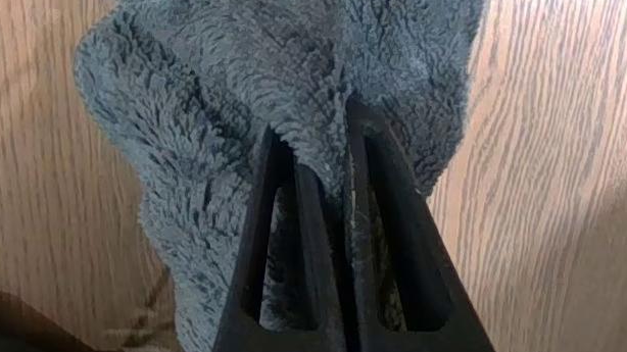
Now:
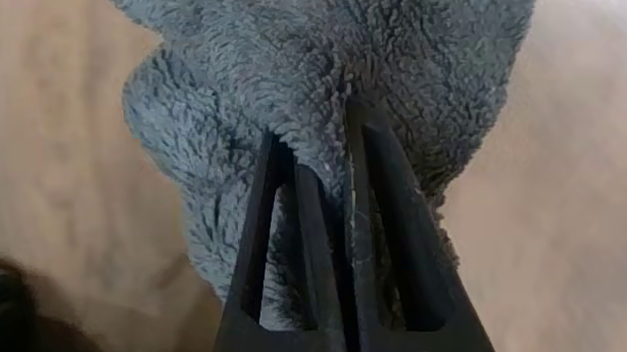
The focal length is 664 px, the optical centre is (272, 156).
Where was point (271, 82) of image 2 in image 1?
moved
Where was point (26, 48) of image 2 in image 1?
out of view
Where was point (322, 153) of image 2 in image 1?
moved
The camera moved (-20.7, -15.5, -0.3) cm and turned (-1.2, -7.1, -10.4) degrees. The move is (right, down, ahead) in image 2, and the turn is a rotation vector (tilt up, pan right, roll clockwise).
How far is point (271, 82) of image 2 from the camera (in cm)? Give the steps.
In image 1: it moved, so can't triangulate
Depth by eye ≈ 12.1 cm
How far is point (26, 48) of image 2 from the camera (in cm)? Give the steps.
In image 1: out of view, so can't triangulate
Depth by eye ≈ 51.1 cm
